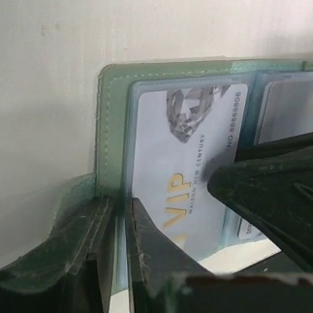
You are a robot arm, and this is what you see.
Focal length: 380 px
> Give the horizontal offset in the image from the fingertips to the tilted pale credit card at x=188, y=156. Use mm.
right 29
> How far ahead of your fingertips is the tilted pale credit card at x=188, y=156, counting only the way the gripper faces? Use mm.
19
